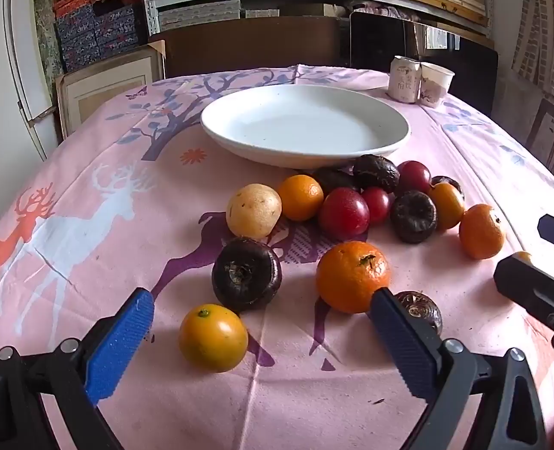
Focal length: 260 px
### What depth does the camera see the spot at (362,81) at (inches)?
20.4

### What's the 3D distance the spot at (362,81) to the spot at (394,404) (inches)?
23.8

### Guess how far the spot at (409,279) is from the lens. Report lengths in inches.
6.7

